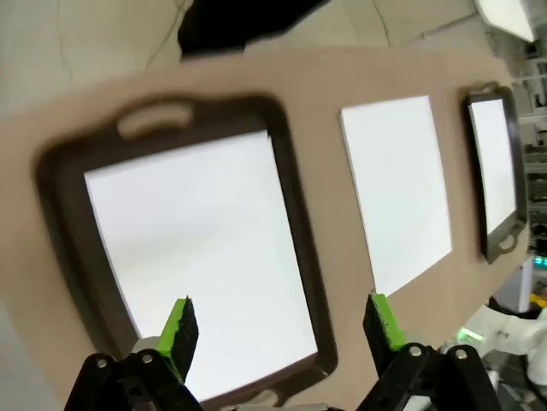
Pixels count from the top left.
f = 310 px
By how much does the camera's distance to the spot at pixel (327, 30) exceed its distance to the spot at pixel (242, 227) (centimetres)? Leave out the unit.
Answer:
101.4
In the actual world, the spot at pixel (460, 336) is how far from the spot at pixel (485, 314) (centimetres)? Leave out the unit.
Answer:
10.6
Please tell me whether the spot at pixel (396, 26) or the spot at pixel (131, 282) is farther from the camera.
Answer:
spot at pixel (396, 26)
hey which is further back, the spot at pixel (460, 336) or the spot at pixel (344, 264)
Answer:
spot at pixel (460, 336)
